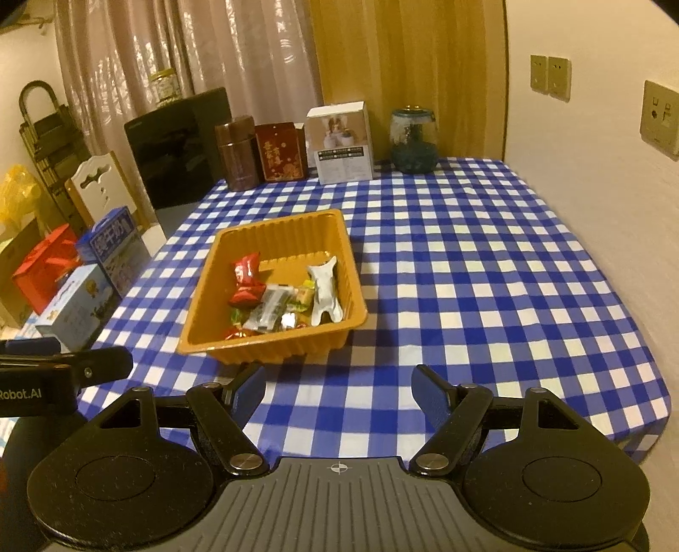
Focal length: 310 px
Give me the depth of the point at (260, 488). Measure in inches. 1.9 in.
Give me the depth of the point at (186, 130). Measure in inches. 33.7 in.
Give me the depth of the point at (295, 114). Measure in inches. 60.1 in.
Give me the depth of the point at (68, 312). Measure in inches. 26.2 in.
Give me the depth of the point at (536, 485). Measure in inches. 1.7 in.
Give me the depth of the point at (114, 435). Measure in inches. 2.2 in.
